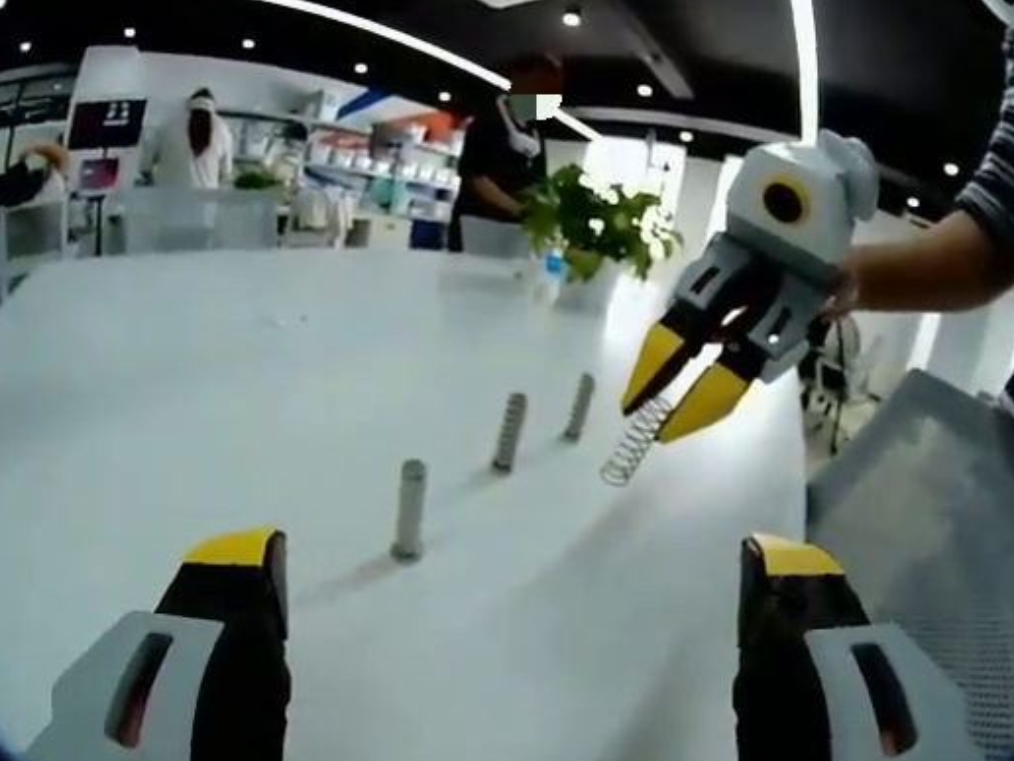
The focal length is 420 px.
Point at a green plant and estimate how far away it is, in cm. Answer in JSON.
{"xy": [614, 223], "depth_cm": 87.6}
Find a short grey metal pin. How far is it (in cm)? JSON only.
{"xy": [407, 541], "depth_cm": 18.5}
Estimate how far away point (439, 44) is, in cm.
381.1
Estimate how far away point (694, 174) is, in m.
4.67
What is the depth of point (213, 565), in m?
0.07
